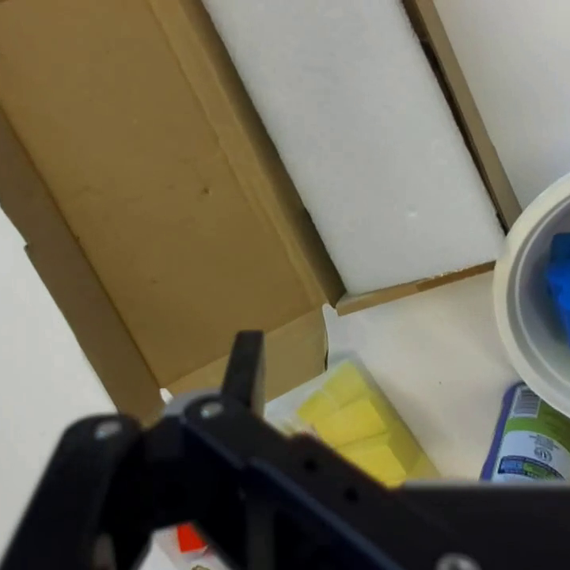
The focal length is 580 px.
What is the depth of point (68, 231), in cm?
35.3
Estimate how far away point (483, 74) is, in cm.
32.8
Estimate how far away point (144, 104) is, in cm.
34.7
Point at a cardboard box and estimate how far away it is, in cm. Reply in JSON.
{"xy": [95, 97], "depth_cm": 34.5}
